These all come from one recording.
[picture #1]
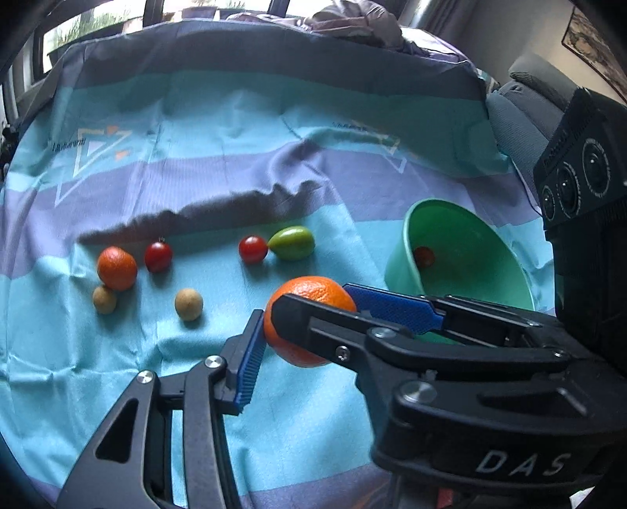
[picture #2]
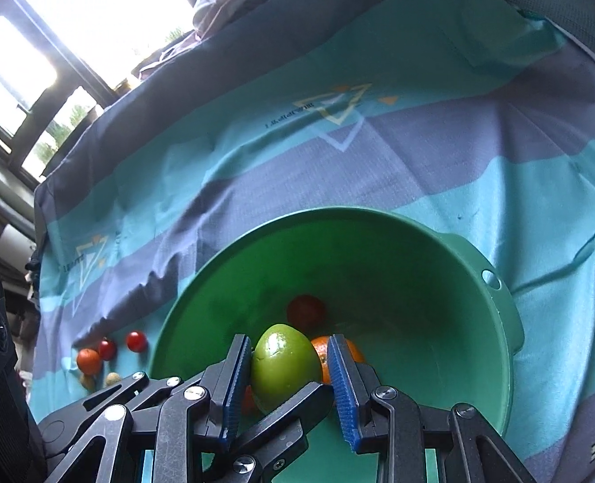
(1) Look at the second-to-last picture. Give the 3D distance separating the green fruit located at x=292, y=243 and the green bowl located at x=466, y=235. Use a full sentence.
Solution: The green fruit located at x=292, y=243 and the green bowl located at x=466, y=235 are 23.0 centimetres apart.
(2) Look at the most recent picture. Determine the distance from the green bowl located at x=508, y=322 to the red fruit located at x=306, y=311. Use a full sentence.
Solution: Between the green bowl located at x=508, y=322 and the red fruit located at x=306, y=311, the distance is 13.8 centimetres.
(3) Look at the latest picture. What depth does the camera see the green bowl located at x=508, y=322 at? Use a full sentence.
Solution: The depth at the green bowl located at x=508, y=322 is 8.7 centimetres.
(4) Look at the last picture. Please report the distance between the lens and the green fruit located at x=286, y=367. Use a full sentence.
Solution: Along the camera's viewing axis, the green fruit located at x=286, y=367 is 10.4 centimetres out.
